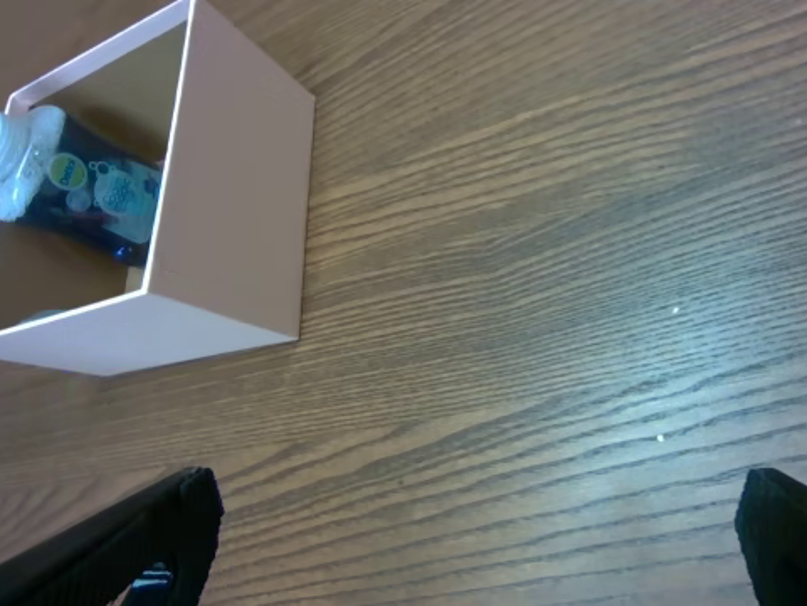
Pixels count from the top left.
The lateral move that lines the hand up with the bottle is 26.8 cm to the left.
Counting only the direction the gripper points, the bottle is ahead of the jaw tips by 28.4 cm.
